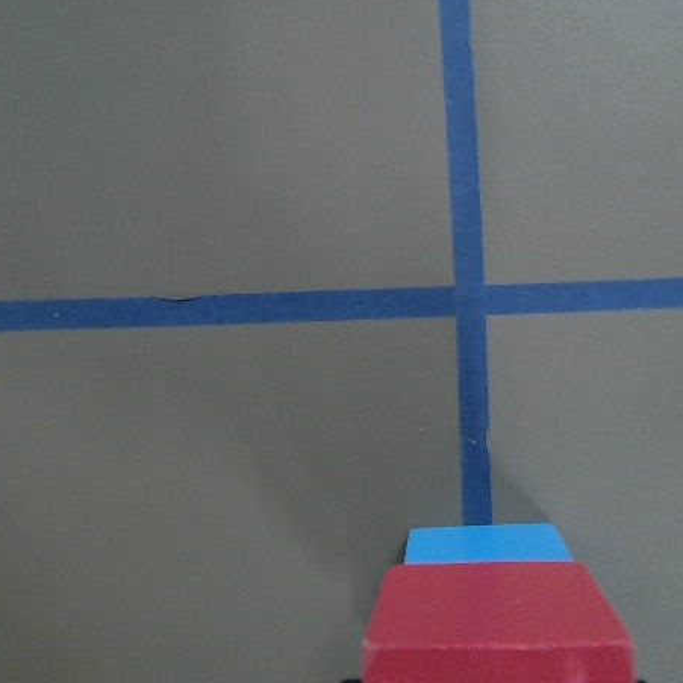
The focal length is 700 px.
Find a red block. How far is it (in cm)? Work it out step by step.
Pixel: (529, 627)
Endpoints: (368, 628), (624, 628)
Size in pixels = 624 − 368 = 256 px
Physical size ≈ 5.2 cm
Distance from the camera = focal length × physical size ÷ size in pixels = 700 × 5.2 ÷ 256 = 14.2 cm
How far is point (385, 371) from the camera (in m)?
0.234
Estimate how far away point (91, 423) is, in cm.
23.5
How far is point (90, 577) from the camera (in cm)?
23.6
